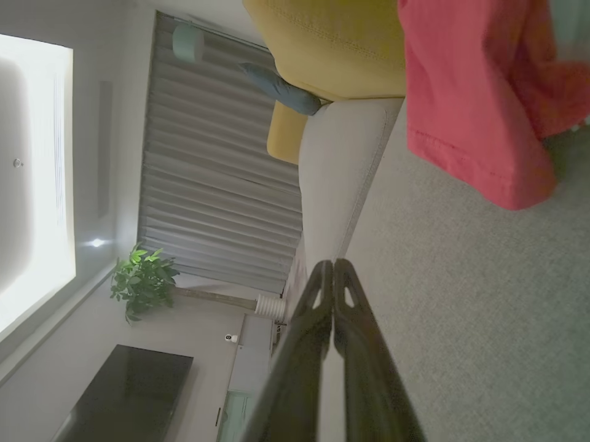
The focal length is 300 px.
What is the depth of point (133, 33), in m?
3.038
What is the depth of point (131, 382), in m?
2.576
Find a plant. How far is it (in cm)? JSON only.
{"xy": [145, 274], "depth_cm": 334.9}
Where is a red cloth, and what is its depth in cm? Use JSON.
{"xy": [495, 97], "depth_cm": 12.0}
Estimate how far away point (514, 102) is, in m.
0.120
